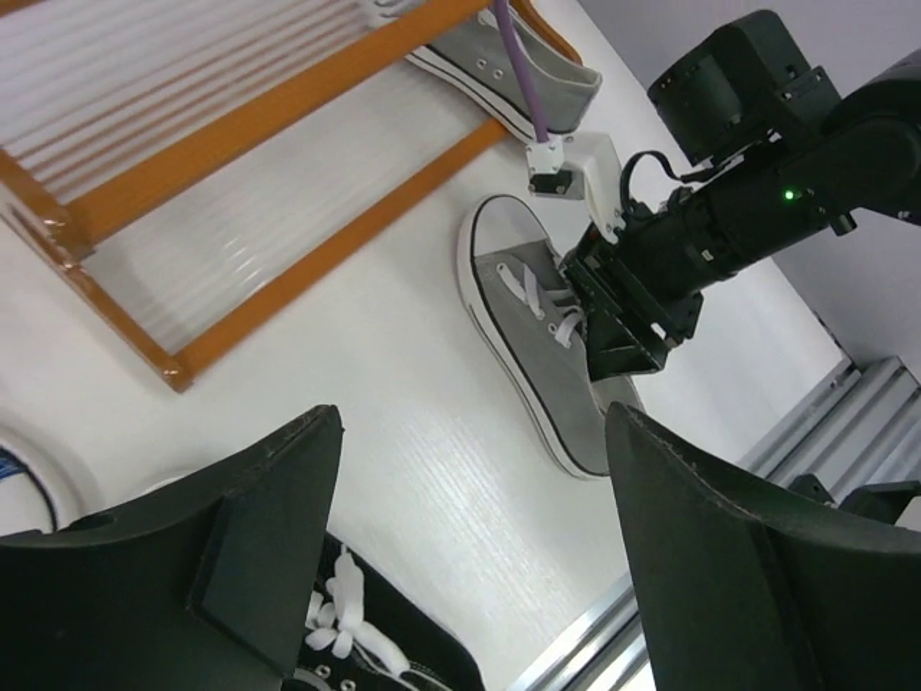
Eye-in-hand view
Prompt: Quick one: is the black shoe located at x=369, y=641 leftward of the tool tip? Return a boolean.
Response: true

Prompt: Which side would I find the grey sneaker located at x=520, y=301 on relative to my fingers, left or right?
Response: Compared with the jaws, the grey sneaker located at x=520, y=301 is off to the right.

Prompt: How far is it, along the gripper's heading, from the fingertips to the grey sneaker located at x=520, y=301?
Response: Looking down the gripper's axis, the fingertips are behind the grey sneaker located at x=520, y=301 by 23.0 centimetres.

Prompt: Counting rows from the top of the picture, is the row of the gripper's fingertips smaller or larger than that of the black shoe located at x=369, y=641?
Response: The row number is smaller for the gripper's fingertips.

